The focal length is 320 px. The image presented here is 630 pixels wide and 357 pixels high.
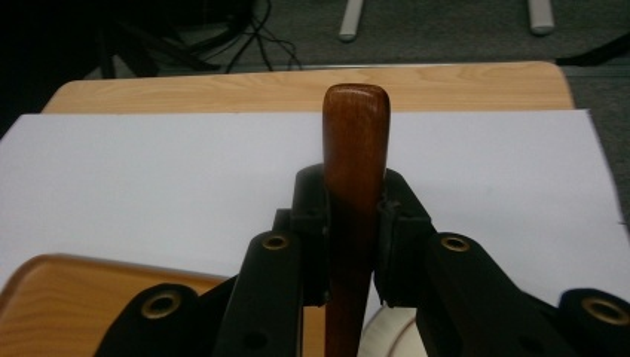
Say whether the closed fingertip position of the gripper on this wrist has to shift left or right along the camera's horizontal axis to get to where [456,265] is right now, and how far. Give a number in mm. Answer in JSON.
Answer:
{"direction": "right", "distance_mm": 19}

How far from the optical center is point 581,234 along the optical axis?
0.277 m

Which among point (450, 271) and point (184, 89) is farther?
point (184, 89)

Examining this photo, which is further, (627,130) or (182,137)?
(627,130)

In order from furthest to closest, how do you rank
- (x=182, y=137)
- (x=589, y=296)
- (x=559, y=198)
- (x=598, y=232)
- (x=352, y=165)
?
1. (x=182, y=137)
2. (x=559, y=198)
3. (x=598, y=232)
4. (x=352, y=165)
5. (x=589, y=296)

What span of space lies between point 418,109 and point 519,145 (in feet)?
0.401

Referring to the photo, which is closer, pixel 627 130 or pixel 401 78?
pixel 401 78

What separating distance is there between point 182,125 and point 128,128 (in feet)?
0.291

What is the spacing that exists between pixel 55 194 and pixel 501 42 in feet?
4.794

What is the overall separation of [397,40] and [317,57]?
0.349 meters

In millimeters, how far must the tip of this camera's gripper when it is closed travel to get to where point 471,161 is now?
269

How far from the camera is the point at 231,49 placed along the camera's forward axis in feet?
5.174

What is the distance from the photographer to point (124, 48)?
1.423 m

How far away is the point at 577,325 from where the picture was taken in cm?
5.3

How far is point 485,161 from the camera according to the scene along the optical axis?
329mm

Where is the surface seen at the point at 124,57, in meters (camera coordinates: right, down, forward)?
(-0.853, -0.542, 1.438)

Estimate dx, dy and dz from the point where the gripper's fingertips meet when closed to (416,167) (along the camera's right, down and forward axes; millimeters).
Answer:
(99, -18, 230)

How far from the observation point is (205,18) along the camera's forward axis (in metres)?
1.524

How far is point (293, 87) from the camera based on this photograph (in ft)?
1.546

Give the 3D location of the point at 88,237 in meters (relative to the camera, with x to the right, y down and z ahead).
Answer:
(-0.270, 0.071, 0.383)

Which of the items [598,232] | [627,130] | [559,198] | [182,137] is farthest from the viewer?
[627,130]

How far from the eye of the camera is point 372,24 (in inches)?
57.52

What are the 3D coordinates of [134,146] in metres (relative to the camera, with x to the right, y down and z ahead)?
(-0.250, -0.044, 0.447)

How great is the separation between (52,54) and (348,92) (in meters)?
1.590

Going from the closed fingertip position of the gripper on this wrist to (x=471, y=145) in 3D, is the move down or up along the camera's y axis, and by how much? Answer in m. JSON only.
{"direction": "up", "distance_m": 0.042}

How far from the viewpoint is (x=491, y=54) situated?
123.2cm

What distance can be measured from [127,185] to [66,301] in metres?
0.143
